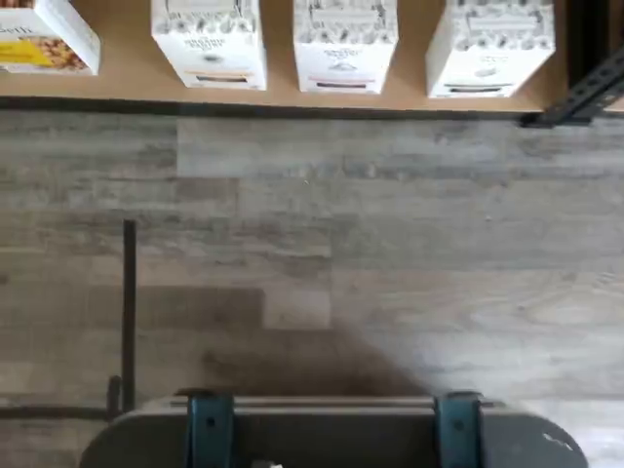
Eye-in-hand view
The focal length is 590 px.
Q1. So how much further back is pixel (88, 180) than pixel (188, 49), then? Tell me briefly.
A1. Approximately 20.1 centimeters.

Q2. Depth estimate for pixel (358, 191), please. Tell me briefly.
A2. Close to 93.4 centimeters.

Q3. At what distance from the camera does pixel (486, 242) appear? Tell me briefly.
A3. 92.7 centimeters, roughly.

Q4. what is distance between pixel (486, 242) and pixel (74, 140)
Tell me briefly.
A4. They're about 67.1 centimeters apart.

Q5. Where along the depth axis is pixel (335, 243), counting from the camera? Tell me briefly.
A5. It's about 92.6 centimeters away.

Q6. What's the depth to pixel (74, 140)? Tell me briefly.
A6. It's 94.0 centimeters away.

